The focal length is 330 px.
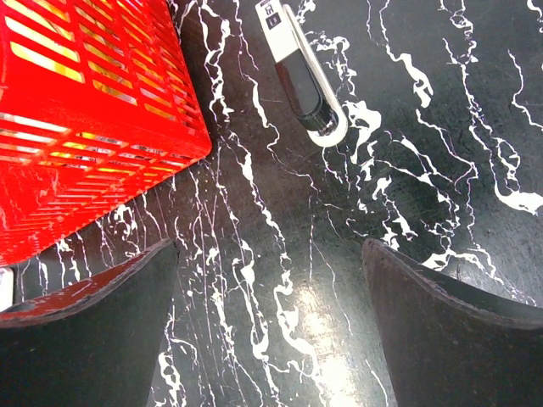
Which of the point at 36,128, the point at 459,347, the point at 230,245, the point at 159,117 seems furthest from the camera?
the point at 230,245

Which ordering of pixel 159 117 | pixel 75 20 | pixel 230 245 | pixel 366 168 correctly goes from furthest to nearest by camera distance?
pixel 230 245 → pixel 366 168 → pixel 159 117 → pixel 75 20

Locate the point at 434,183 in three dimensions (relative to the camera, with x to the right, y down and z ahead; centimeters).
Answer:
(13.2, -1.9, 27.3)

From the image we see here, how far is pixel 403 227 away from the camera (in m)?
0.282

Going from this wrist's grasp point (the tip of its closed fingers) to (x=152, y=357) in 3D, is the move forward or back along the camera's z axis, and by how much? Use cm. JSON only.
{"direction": "back", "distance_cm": 3.1}

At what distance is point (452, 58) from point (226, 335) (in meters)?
0.335

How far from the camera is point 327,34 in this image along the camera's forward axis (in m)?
0.318

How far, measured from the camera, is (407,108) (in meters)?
0.285

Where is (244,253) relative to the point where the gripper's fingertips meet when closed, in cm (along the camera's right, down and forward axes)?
(-3.0, 2.9, 19.7)

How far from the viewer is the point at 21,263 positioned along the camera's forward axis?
0.517 meters

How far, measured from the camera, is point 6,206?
0.473 m

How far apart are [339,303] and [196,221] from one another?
17.9 cm

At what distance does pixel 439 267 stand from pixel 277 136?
0.622ft

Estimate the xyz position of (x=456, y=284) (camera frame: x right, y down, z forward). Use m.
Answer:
(0.052, 0.022, 0.094)

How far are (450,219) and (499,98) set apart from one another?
0.330 feet

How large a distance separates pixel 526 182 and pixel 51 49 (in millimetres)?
330

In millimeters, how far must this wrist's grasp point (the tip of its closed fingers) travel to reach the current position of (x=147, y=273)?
55

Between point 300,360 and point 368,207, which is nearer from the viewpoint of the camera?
point 368,207

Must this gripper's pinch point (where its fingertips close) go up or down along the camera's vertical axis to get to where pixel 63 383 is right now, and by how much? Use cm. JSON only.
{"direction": "down", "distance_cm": 1.8}

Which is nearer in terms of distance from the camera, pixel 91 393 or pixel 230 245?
pixel 91 393

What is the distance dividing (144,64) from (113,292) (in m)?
0.262

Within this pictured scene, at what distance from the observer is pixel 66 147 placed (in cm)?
23.3

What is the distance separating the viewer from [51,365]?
0.065 meters

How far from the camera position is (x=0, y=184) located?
47.6 centimetres

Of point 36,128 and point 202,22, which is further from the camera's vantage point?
point 202,22

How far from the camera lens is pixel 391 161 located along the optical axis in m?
0.288

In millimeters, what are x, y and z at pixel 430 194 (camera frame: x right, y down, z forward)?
(129, -10, 274)
